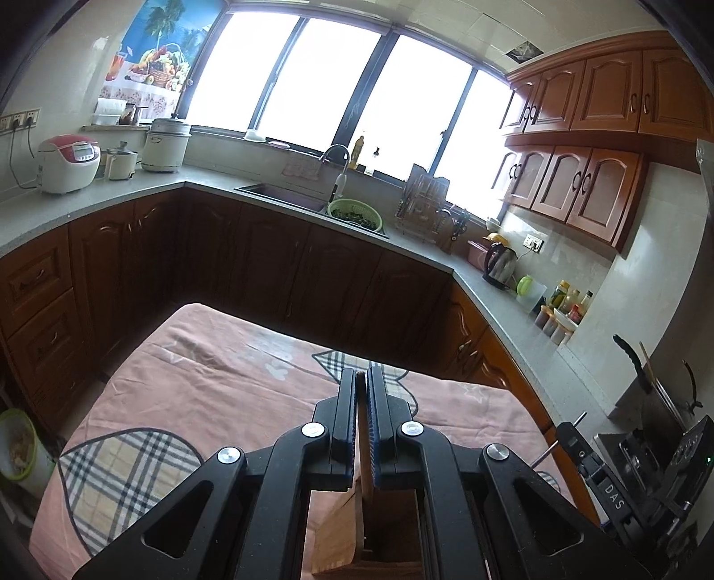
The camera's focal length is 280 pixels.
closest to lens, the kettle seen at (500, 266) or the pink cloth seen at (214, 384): the pink cloth
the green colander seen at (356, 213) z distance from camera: 1.49 m
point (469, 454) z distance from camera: 0.07 m
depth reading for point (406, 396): 0.43 m
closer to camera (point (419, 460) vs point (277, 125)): point (419, 460)
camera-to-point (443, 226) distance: 1.59 m
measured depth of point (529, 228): 1.58 m
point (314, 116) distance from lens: 1.57 m
